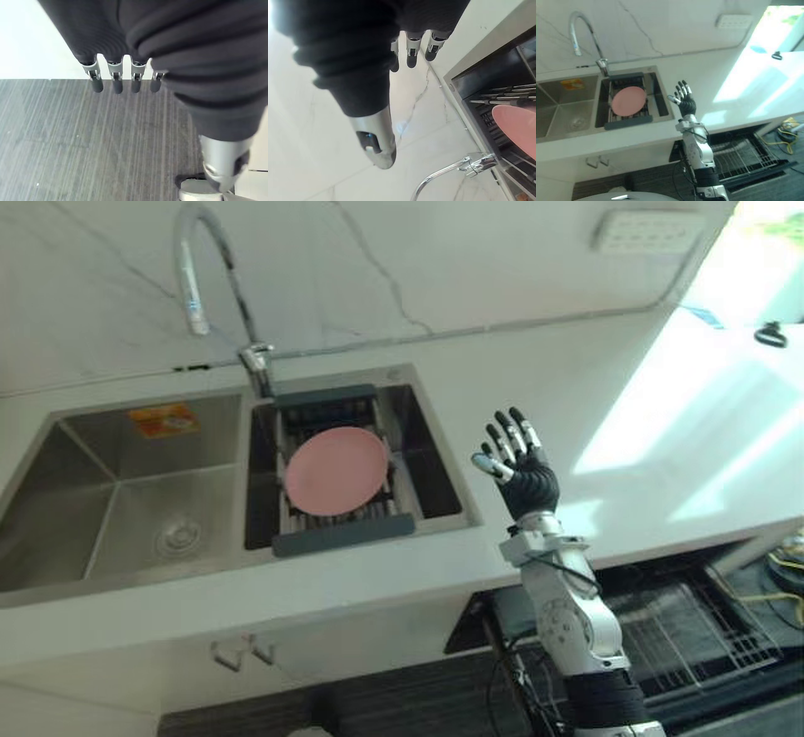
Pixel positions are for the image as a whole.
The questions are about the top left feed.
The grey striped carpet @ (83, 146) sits 0.607 m from the camera.
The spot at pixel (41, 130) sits 0.680 m from the camera.
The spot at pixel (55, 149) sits 0.628 m from the camera.
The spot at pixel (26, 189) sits 0.582 m from the camera.
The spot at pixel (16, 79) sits 0.835 m from the camera.
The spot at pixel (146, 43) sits 0.070 m from the camera.
